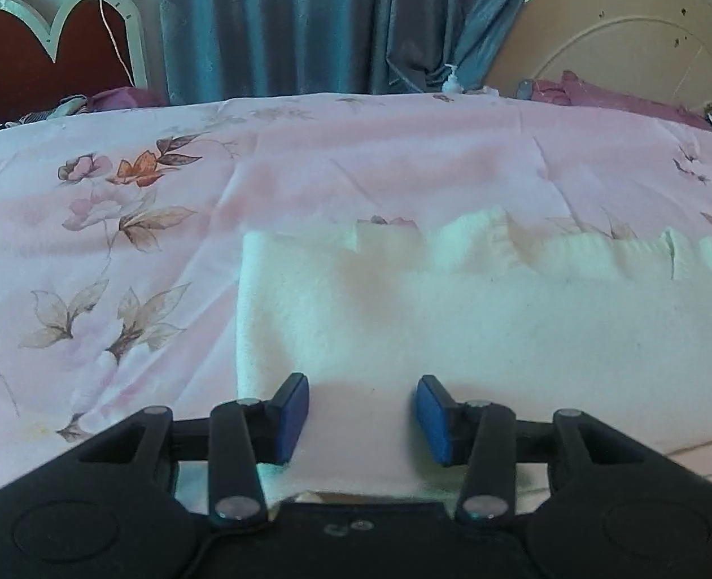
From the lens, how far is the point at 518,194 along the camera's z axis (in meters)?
0.283

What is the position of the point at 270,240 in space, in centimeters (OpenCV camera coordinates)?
(-4.6, -2.7, 22.4)

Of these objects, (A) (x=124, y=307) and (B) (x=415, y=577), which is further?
(A) (x=124, y=307)

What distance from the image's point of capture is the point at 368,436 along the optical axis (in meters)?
0.145

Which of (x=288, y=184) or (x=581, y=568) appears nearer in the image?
(x=581, y=568)

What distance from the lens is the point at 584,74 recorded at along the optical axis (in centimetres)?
135.6

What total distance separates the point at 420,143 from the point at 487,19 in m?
1.252

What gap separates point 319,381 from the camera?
0.542ft

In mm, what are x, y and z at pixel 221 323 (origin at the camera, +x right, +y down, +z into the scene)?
(-64, 16, 193)

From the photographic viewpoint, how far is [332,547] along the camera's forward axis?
0.053 meters

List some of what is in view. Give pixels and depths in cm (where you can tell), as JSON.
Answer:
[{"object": "cream knitted garment", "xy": [486, 323], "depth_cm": 19.1}, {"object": "red heart-shaped headboard", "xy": [35, 52]}, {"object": "pink floral bedspread", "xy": [91, 255], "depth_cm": 22.4}, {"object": "cream round headboard", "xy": [656, 40], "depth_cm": 121.0}]

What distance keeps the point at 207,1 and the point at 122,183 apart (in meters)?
1.236

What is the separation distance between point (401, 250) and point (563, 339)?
3.88 inches

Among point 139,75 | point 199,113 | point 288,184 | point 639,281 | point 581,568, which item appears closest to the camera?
point 581,568

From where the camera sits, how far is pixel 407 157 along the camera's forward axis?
305 millimetres

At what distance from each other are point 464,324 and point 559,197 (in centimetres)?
16.1

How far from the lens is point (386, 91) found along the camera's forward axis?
1.368 metres

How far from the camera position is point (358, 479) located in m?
0.132
